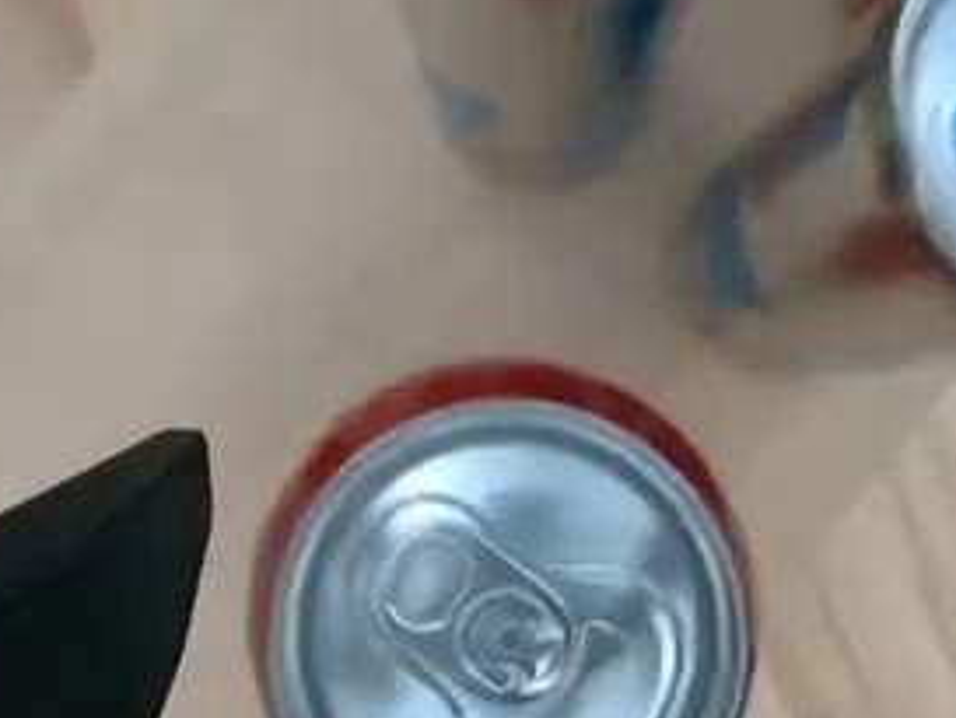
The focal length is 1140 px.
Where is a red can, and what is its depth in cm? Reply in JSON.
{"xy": [502, 625], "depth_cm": 12.9}
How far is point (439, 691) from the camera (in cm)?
12.9
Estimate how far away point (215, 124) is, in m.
0.262
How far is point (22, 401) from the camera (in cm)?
25.5
